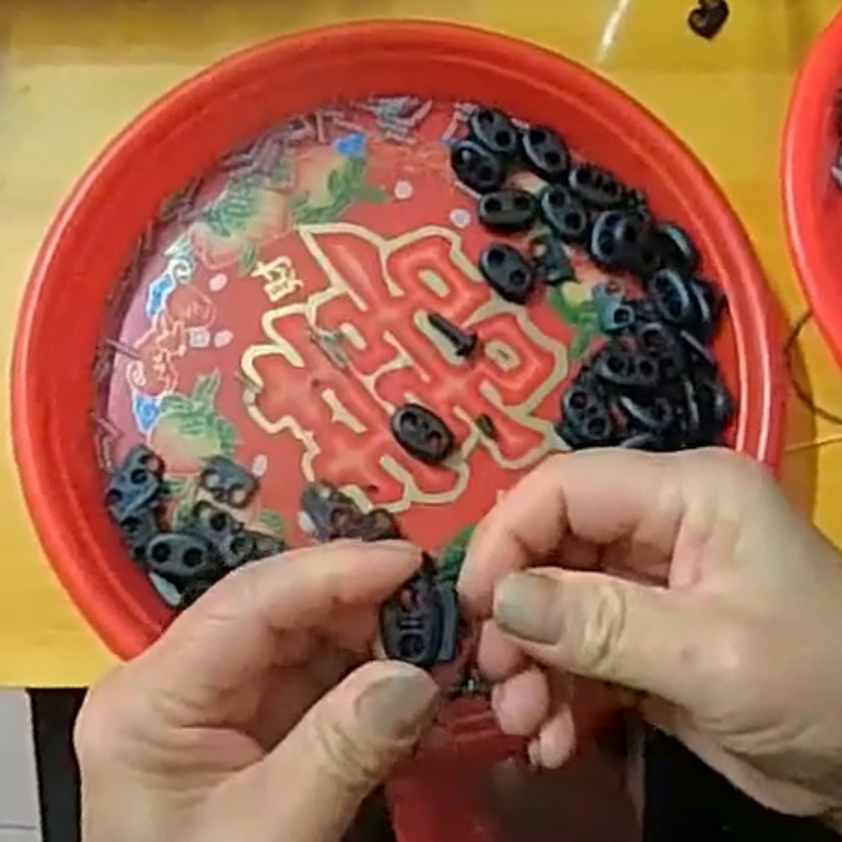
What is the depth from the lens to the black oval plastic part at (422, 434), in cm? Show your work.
Edges: (397, 408), (447, 458)
Physical size parallel to the image plane ≈ 2.3 cm
Size in pixels = sqrt((447 - 397)^2 + (458 - 408)^2) = 71 px
Focal length ≈ 1080 px
Distance from the camera = focal length * physical size / size in pixels = 1080 * 2.3 / 71 = 35.0 cm
